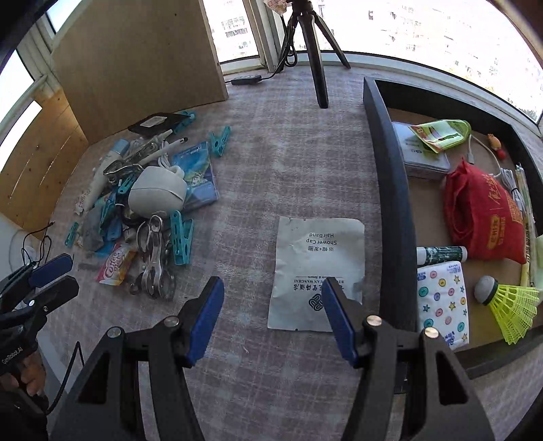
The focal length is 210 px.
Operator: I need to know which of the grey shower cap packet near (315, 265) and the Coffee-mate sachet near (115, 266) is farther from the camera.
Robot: the Coffee-mate sachet
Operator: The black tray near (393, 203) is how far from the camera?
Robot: 145 mm
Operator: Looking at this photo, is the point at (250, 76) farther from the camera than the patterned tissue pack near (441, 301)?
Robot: yes
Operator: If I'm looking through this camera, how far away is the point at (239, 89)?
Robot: 342 mm
